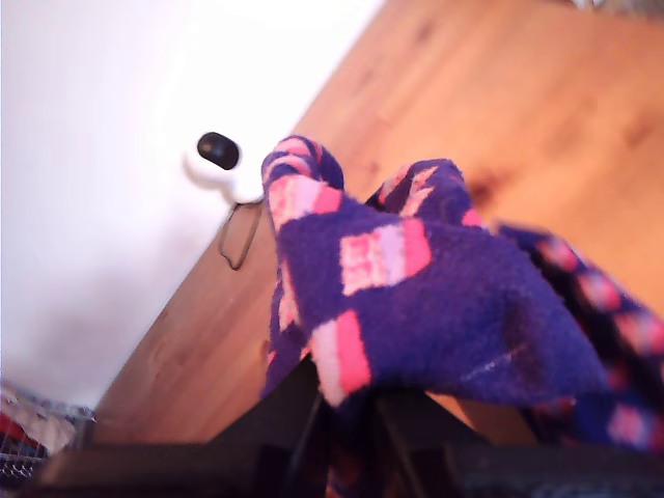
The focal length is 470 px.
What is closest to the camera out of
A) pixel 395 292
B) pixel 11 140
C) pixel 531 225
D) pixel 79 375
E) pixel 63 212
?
pixel 395 292

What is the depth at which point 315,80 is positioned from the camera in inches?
26.55

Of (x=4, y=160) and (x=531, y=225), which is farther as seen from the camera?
(x=4, y=160)

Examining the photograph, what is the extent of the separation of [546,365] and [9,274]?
0.777 meters

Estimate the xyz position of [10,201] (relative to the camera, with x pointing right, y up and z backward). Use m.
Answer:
(-0.428, 0.062, -0.621)

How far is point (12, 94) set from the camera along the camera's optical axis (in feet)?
1.821

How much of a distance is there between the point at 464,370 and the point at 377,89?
0.524 m

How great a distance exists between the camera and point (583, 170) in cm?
30.5

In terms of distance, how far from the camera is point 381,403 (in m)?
0.093

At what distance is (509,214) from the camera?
0.335 m

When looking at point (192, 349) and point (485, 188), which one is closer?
point (485, 188)

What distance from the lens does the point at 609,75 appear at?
0.323 meters

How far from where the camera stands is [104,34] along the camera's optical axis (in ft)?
1.821

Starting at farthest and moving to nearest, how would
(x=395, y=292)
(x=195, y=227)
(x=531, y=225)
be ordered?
(x=195, y=227)
(x=531, y=225)
(x=395, y=292)

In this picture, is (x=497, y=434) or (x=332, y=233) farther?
(x=497, y=434)

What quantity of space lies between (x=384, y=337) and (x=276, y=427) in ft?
0.084

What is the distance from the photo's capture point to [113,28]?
55.5 cm

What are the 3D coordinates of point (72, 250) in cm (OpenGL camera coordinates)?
(-38.6, -0.2, -68.9)

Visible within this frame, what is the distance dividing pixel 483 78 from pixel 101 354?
0.740 metres

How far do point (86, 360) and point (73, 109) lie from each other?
0.437m

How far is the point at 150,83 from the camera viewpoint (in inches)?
23.63

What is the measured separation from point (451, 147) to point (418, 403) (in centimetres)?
35.7

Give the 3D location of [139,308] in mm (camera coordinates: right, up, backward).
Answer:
(-330, -100, -787)
